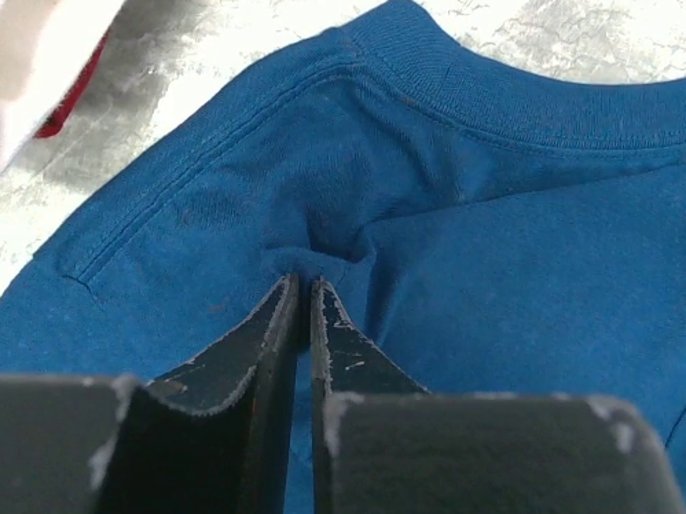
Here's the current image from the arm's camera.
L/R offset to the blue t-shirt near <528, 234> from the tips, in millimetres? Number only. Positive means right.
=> 75
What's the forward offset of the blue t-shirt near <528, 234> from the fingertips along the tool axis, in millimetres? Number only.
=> 36
